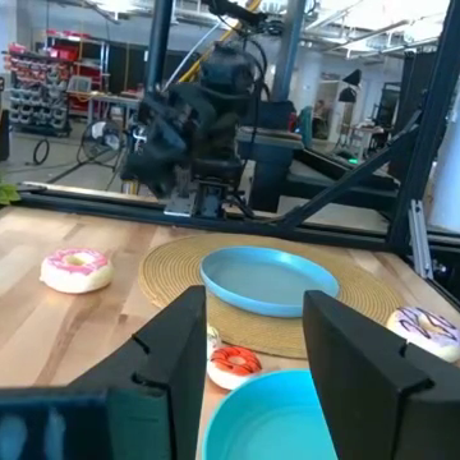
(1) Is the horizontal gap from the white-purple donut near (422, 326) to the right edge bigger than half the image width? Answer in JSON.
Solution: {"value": "no"}
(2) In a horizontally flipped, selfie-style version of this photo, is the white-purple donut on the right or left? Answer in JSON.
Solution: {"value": "left"}
